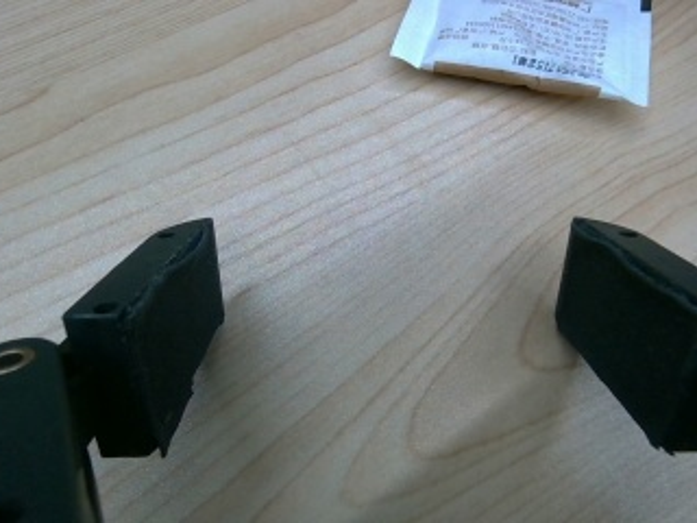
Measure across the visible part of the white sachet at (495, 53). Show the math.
Physical size ≈ 6.9 cm
Endpoints: (390, 53), (650, 53)
Size in pixels = 650 - 390 = 260 px
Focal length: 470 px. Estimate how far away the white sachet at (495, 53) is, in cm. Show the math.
Depth = focal length * physical size / size in pixels = 470 * 6.9 / 260 = 12.5 cm
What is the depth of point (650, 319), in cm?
6.5
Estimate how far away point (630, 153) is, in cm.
12.1
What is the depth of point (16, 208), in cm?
11.3
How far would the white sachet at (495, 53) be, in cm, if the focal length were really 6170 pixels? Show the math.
Depth = focal length * physical size / size in pixels = 6170 * 6.9 / 260 = 163.7 cm
